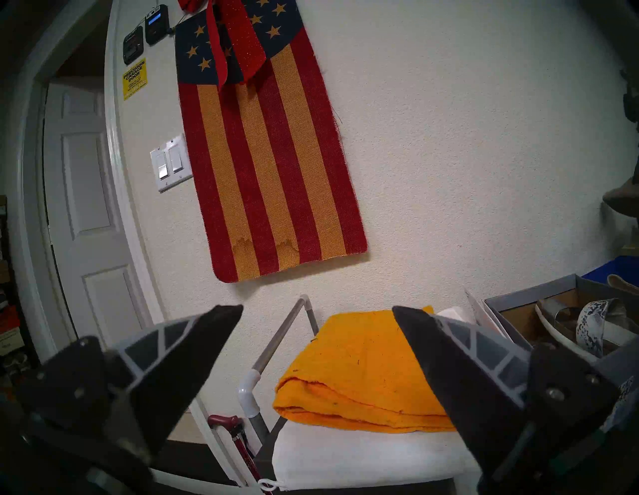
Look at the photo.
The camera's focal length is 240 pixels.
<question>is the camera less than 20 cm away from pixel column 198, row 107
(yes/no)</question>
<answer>no</answer>
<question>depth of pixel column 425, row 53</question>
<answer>~42.9 cm</answer>
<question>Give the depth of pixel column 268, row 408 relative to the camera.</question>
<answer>~57.6 cm</answer>
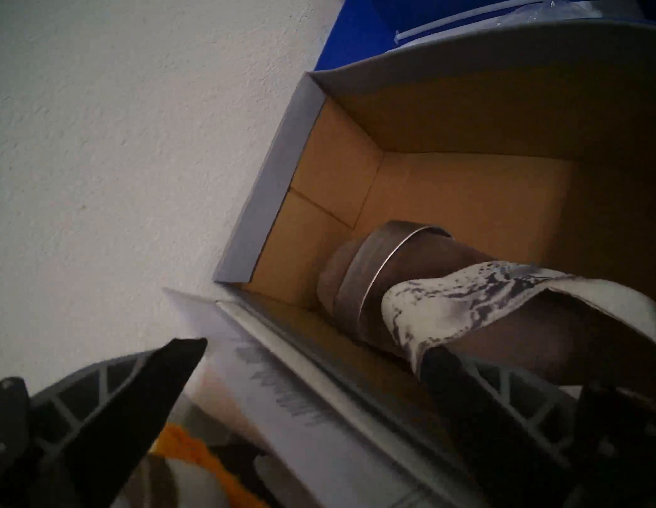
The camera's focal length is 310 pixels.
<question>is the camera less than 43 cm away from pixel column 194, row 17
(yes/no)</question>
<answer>yes</answer>
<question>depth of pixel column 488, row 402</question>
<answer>~7.1 cm</answer>
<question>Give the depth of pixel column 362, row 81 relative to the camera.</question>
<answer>~20.8 cm</answer>
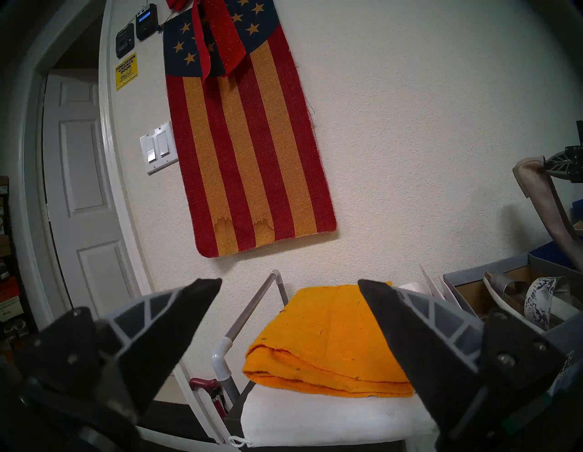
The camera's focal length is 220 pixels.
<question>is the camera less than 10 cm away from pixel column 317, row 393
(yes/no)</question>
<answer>no</answer>
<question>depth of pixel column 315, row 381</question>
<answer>~18.7 cm</answer>
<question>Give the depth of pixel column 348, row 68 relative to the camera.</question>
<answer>~45.2 cm</answer>
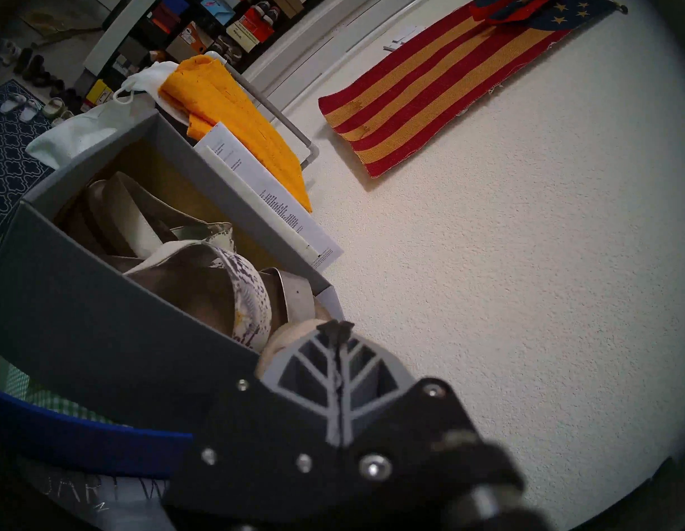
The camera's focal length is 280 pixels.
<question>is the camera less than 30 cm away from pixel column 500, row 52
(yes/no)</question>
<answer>no</answer>
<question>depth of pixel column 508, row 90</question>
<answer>~41.0 cm</answer>
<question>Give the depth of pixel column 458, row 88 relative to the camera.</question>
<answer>~46.9 cm</answer>
